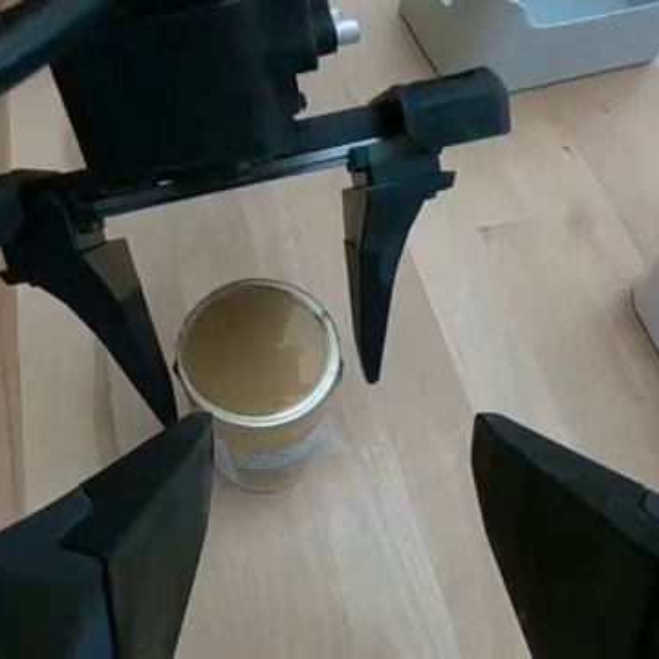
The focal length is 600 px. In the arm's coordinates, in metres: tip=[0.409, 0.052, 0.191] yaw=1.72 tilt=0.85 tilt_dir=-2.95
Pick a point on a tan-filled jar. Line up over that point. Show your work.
Tan-filled jar: at (260, 367)
Spot straight below the gripper: (327, 565)
Offset right in the image ≈ -0.025 m
Offset up in the image ≈ 0.052 m
Image right, in the arm's axes = (cos(yaw), sin(yaw)) = (cos(1.72), sin(1.72)) = (-0.149, 0.989)
Image up, in the arm's axes = (-sin(yaw), cos(yaw)) = (-0.989, -0.149)
Move = offset right * image right + offset up * image up = -0.025 * (-0.149, 0.989) + 0.052 * (-0.989, -0.149) = (-0.048, -0.032) m
Goal = tip + move = (0.409, 0.052) + (-0.048, -0.032) = (0.361, 0.020) m
Distance to move = sqrt((-0.048)^2 + (-0.032)^2) = 0.058 m
Lined up before moving (within 0.02 m)? 0.058 >= 0.02, so no
